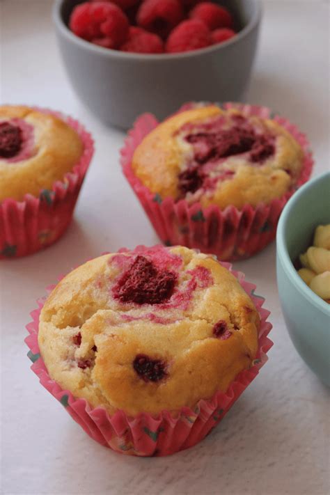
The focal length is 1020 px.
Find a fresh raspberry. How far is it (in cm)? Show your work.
Pixel: (189, 37)
Edges: (166, 45), (209, 30)
Span in the image = sqrt((209 - 166)^2 + (45 - 30)^2) = 46 px
Actual span ≈ 1.9 cm
Distance = focal length * actual span / span in the image = 1020 * 1.9 / 46 = 42.1 cm
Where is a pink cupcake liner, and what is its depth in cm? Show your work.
Pixel: (144, 423)
Edges: (69, 413), (255, 377)
Span in the image = sqrt((255 - 69)^2 + (413 - 377)^2) = 189 px
Actual span ≈ 5.8 cm
Distance = focal length * actual span / span in the image = 1020 * 5.8 / 189 = 31.3 cm
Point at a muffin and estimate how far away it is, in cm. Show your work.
Pixel: (150, 340)
Edges: (30, 346), (264, 335)
Span in the image = sqrt((264 - 30)^2 + (346 - 335)^2) = 234 px
Actual span ≈ 7.2 cm
Distance = focal length * actual span / span in the image = 1020 * 7.2 / 234 = 31.4 cm
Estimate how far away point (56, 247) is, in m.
0.408
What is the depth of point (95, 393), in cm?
30.6
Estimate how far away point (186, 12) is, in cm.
46.9
